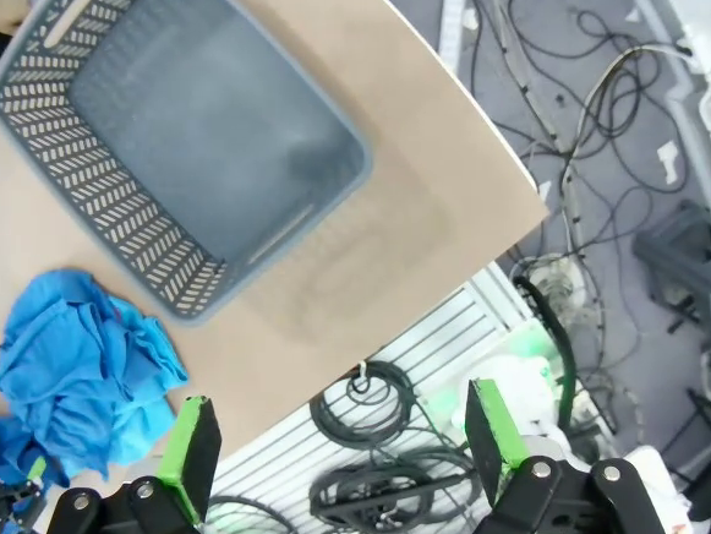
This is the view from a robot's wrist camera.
farther target (the spot at x=450, y=52, the spot at x=312, y=355): spot at x=450, y=52
farthest of the spot at x=414, y=357 and the spot at x=53, y=409: spot at x=414, y=357
camera depth of the spot at x=171, y=132 (centimetres): 42.0
the spot at x=312, y=355 ↔ the spot at x=450, y=52 distance (centimetres): 99.9
